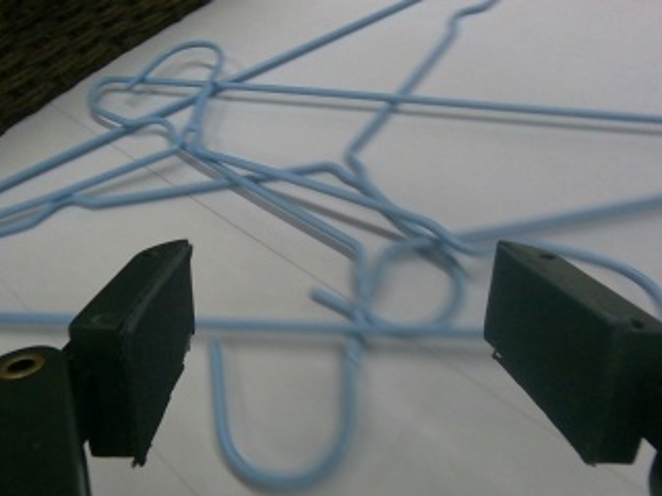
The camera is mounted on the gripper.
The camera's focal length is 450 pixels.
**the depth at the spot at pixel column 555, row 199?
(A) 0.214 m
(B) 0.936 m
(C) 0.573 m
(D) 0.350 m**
A

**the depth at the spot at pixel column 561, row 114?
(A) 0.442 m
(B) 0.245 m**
B

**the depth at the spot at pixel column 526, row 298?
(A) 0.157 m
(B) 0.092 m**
B

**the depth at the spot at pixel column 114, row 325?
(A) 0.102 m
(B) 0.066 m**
B

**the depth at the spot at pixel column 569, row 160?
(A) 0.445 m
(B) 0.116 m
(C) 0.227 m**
C

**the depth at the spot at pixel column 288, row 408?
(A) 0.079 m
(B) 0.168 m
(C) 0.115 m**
B

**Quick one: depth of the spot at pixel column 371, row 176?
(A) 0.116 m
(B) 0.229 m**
B

